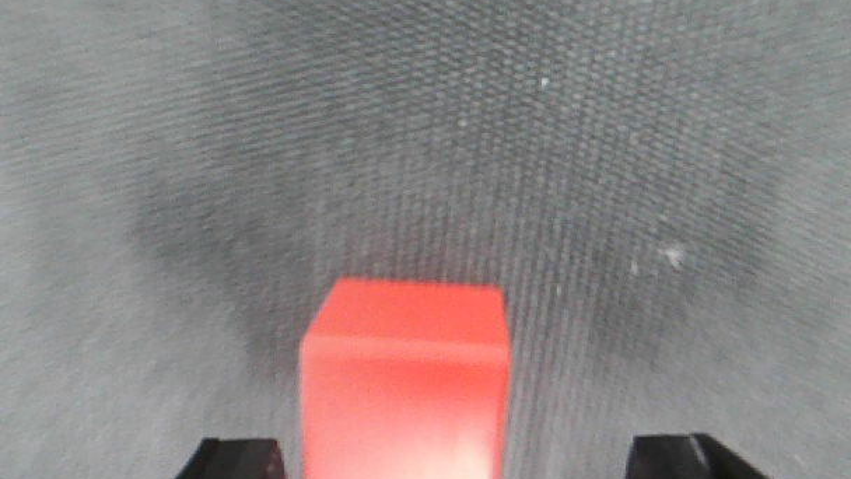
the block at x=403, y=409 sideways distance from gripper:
Left 0.3 inches.
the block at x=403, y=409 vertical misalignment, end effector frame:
Up 0.7 inches.
